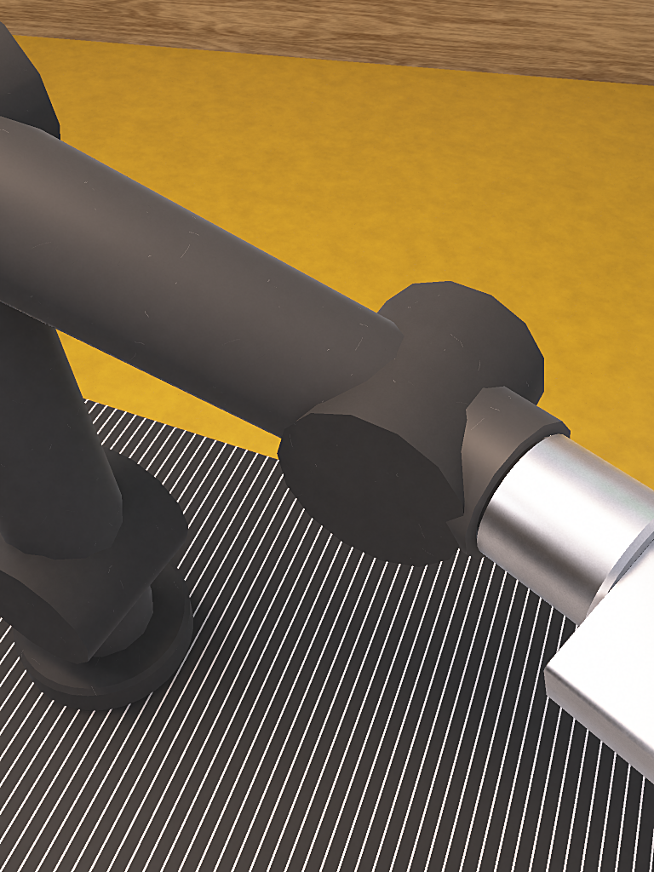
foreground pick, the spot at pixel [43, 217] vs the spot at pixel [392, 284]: The spot at pixel [43, 217]
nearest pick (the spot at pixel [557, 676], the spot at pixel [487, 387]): The spot at pixel [557, 676]
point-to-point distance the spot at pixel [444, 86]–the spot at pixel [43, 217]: 3.034 metres
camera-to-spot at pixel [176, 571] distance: 0.678 metres
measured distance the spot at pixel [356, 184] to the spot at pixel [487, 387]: 2.345 metres
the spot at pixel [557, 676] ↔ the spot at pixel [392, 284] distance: 2.020 metres
